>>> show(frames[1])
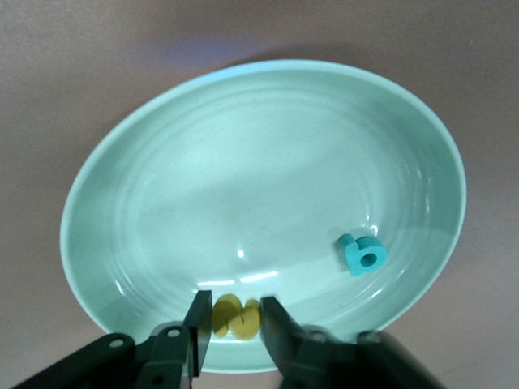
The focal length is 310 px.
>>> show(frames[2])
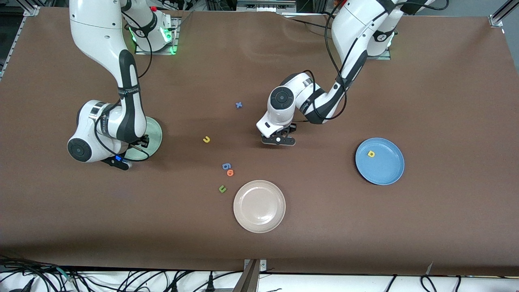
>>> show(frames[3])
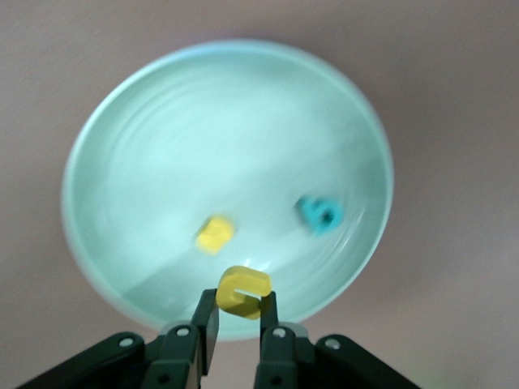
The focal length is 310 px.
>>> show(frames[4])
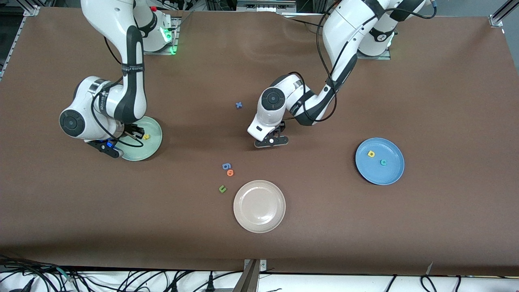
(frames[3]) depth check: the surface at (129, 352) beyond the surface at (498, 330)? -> No
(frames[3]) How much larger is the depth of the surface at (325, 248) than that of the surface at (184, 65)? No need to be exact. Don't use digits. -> Three inches
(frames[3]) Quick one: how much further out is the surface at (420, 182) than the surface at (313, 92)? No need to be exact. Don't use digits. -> Two inches
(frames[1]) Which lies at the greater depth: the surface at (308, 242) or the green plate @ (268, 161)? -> The surface at (308, 242)
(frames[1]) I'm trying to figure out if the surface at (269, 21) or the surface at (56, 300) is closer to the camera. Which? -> The surface at (269, 21)
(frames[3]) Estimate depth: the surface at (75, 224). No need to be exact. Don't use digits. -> Seven inches
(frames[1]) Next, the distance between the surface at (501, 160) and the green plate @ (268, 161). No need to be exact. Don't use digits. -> Five inches
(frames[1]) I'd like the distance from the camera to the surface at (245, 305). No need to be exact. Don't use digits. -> Six inches
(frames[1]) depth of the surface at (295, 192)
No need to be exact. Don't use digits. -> Six inches
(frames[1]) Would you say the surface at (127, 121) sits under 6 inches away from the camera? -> Yes
